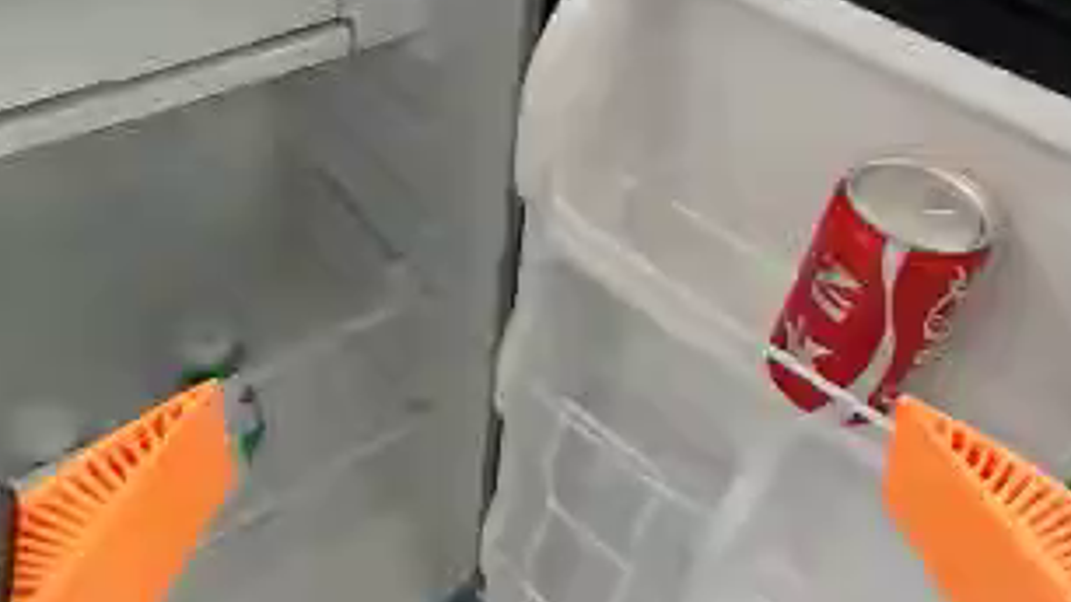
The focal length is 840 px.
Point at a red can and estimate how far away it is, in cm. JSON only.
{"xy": [901, 246], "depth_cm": 28.2}
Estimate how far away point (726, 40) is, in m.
0.361
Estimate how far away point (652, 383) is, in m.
0.420
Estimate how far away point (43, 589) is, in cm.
11.9
